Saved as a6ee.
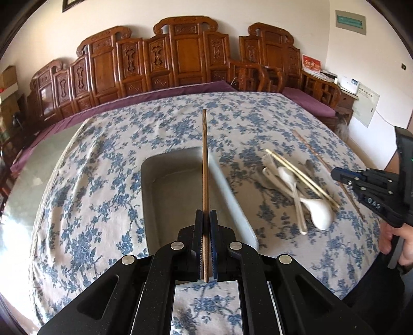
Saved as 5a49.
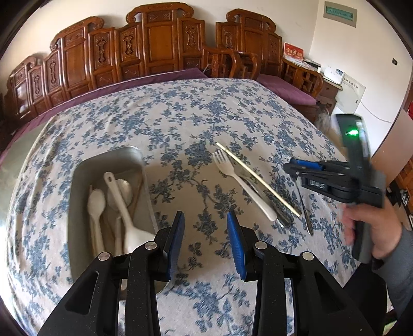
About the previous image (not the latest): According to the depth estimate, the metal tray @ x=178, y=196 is 271 mm from the camera.
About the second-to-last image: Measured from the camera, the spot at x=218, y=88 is 1027 mm away.
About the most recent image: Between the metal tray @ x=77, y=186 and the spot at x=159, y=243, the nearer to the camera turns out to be the spot at x=159, y=243.
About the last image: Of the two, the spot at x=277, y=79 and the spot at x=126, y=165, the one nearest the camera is the spot at x=126, y=165.
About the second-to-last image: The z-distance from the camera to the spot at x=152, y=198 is 263 mm.
